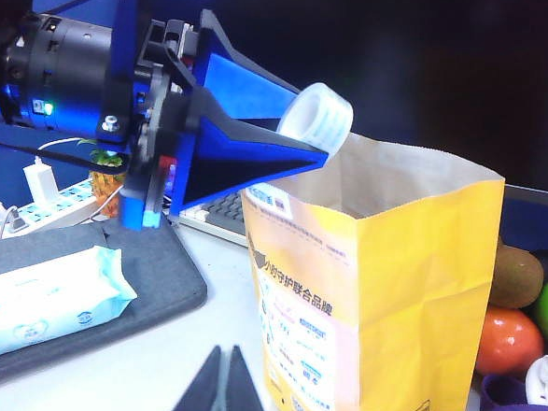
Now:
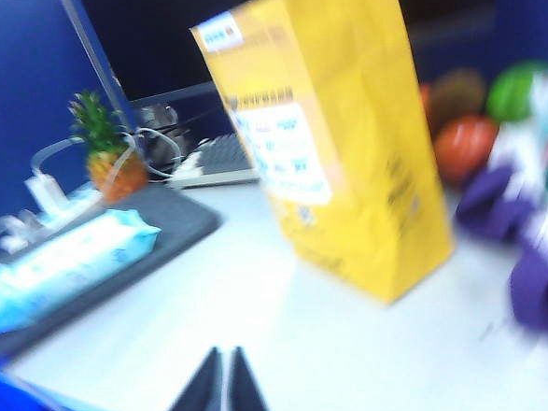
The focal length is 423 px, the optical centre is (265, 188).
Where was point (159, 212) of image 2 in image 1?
[145, 259]
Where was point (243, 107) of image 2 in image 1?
[268, 272]
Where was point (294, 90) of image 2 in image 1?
[334, 311]
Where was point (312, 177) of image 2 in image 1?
[320, 391]
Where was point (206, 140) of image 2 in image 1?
hidden
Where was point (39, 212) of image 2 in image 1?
[26, 198]
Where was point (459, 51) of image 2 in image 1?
[522, 202]
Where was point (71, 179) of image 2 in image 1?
[70, 171]
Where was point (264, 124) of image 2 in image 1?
[284, 305]
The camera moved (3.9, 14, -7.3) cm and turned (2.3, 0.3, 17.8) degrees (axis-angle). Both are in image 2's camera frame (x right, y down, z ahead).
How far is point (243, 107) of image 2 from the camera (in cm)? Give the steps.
Same point in image 1: (268, 272)
Lens distortion: small
Corrected for the turn = (268, 272) rotated by (-2.3, -0.3, -17.8) degrees = (294, 285)
Disparity in y = 285 − 107 = 178 px
Pixels from centre = 285 − 188 = 97 px
Depth = (focal length × move down − pixels from centre × move ahead) ÷ disparity = (423 × 14 − 97 × (-7.3)) ÷ 178 = (5922 − (-708.1)) ÷ 178 = 6630.1 ÷ 178 = 37.2 cm
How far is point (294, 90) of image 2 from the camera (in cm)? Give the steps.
Same point in image 1: (334, 311)
Lens distortion: small
Corrected for the turn = (334, 311) rotated by (-2.3, -0.3, -17.8) degrees = (370, 302)
Disparity in y = 302 − 90 = 212 px
Pixels from centre = 302 − 188 = 114 px
Depth = (focal length × move down − pixels from centre × move ahead) ÷ disparity = (423 × 14 − 114 × (-7.3)) ÷ 212 = (5922 − (-832.2)) ÷ 212 = 6754.2 ÷ 212 = 31.9 cm
